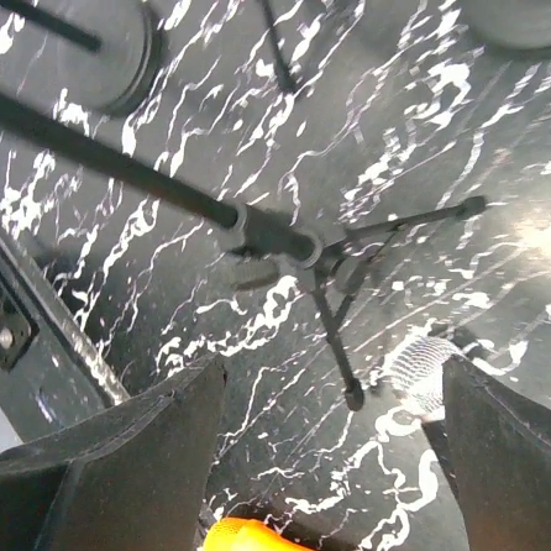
Relative to the gripper, how far over to the left or right is the stand at pixel (x=274, y=231), in m? Answer in JSON. Positive means left.
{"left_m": 0.03}
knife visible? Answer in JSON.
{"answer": false}
